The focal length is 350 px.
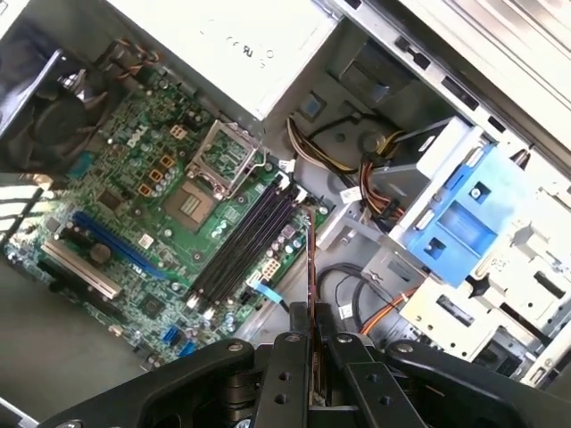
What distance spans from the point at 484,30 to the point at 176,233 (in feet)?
1.182

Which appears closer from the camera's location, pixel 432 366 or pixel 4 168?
pixel 432 366

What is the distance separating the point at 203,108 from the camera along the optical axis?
0.353 m

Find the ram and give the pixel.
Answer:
(310, 268)

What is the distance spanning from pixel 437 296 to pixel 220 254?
21.1 cm

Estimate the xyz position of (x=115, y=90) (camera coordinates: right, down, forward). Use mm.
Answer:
(-139, -104, 285)

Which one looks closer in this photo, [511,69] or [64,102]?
[64,102]

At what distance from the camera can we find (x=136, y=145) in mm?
352

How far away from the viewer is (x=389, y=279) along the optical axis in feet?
1.080

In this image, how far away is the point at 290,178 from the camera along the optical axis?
35.5 cm

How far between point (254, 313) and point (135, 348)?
0.128 metres

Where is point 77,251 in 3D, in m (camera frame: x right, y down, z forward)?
(-0.214, 0.034, 0.358)

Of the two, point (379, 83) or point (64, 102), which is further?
point (64, 102)

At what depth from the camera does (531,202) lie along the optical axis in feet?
0.731

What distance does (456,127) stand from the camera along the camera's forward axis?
218 mm

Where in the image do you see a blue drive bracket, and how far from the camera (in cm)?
(465, 209), 21.3 cm

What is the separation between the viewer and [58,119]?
0.250 meters

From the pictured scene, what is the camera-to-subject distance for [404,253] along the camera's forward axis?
0.243 m

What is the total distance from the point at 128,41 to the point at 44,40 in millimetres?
73
